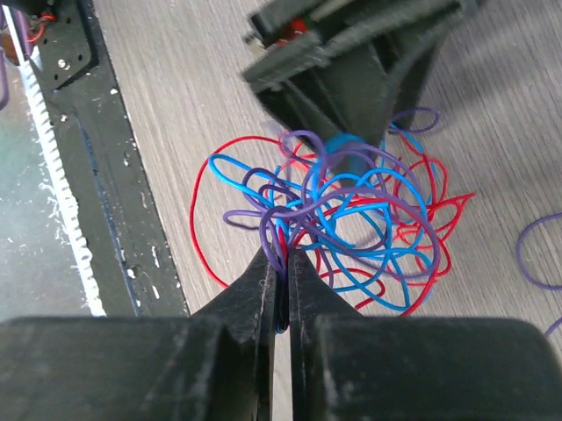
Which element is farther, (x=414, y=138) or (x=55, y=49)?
(x=55, y=49)

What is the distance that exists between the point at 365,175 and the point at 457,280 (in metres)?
0.109

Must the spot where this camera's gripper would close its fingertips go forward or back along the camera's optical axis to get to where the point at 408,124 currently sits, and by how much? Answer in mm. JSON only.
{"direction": "forward", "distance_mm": 90}

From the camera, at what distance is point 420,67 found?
200 mm

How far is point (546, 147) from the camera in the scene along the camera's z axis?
21.7cm

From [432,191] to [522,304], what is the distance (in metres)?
0.088

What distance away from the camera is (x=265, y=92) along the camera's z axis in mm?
174

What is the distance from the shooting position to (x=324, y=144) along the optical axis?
0.190 m

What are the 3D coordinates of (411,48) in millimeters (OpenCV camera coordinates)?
(47, -59, 136)

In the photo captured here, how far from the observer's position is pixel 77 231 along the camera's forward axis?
1.323 ft

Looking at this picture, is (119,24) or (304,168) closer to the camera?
(304,168)

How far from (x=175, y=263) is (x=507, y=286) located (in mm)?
267

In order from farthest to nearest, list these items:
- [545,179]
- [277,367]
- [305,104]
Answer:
[277,367], [545,179], [305,104]

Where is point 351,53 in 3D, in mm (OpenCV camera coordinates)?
(28, -62, 150)

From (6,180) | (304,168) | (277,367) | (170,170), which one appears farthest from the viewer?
(6,180)

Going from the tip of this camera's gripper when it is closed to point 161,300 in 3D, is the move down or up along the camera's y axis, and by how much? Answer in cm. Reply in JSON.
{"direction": "down", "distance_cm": 6.8}

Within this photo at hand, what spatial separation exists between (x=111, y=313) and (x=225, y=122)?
0.230 m

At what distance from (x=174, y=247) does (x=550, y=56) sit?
312mm

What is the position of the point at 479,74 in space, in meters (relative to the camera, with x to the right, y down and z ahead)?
(0.123, -0.084, 0.230)

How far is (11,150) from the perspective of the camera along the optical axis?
1.459 feet

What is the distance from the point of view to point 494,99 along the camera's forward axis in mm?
227

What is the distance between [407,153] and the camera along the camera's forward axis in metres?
0.252

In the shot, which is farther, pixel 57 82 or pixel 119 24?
pixel 57 82

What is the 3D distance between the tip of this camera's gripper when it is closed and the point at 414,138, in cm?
14.9

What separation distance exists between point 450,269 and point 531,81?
12.4cm

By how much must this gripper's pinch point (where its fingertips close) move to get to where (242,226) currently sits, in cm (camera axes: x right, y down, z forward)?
(-3.2, -0.4, 16.5)

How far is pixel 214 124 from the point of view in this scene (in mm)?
320
